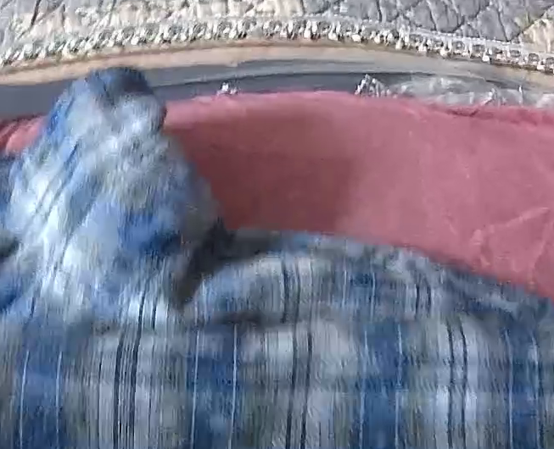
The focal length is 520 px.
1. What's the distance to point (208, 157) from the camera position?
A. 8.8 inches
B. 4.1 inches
A
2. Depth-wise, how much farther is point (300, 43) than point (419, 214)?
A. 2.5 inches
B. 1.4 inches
A
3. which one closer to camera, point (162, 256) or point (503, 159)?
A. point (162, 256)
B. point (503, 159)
A
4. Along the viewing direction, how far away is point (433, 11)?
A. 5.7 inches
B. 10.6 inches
B
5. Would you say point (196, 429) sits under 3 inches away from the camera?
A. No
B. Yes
A
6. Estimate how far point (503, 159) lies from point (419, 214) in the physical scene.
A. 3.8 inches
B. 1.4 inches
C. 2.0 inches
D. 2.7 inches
D
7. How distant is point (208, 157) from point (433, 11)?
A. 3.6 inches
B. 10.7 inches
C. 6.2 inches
C
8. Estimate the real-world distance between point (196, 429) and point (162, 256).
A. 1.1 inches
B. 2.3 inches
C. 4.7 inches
B
